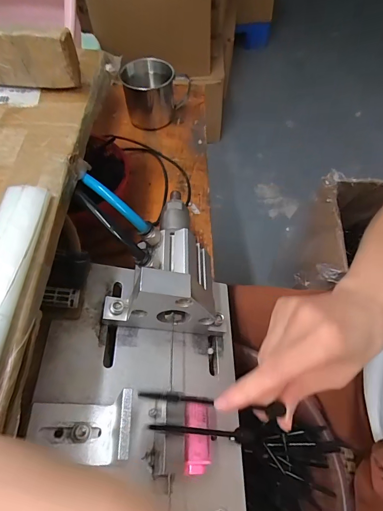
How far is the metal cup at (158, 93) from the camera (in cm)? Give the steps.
Opposite edges: (153, 57), (153, 131)
Physical span ≈ 10.6 cm
Span in the image = 131 - 57 = 74 px
Focal length ≈ 330 px
Distance from the camera = focal length × physical span / span in the image = 330 × 10.6 / 74 = 47.3 cm
